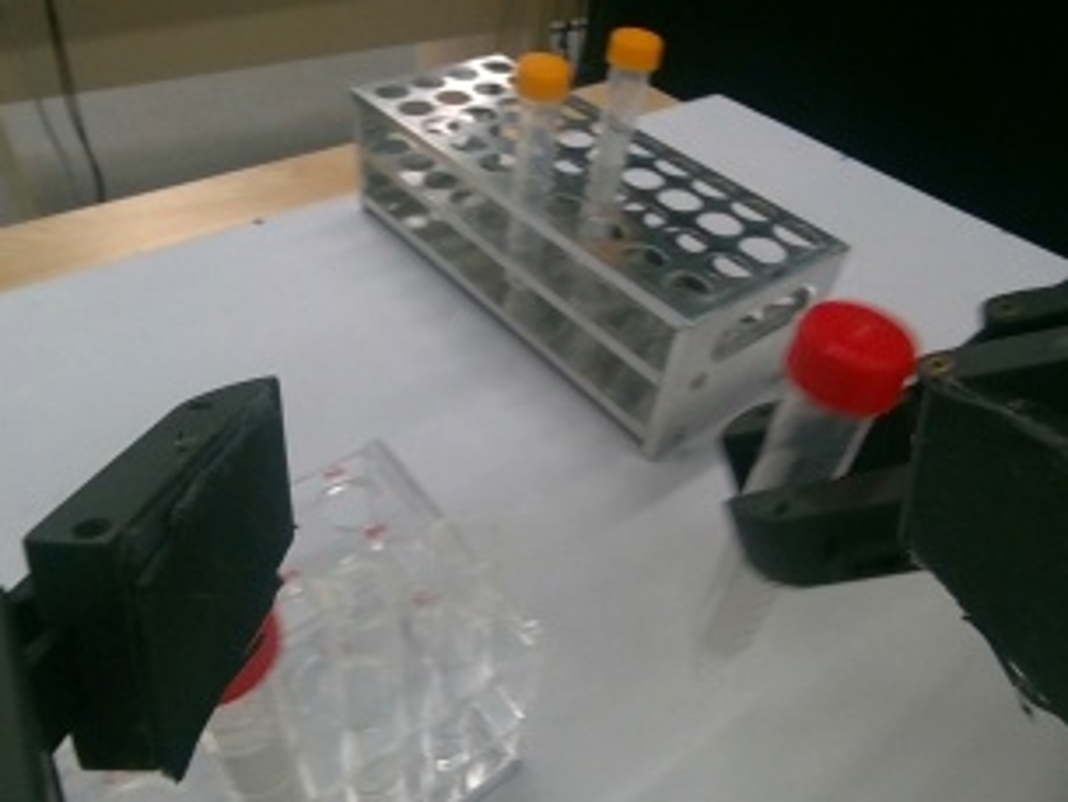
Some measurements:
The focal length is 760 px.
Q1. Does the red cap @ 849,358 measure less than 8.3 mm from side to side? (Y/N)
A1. N

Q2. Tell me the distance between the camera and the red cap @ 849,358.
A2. About 128 mm

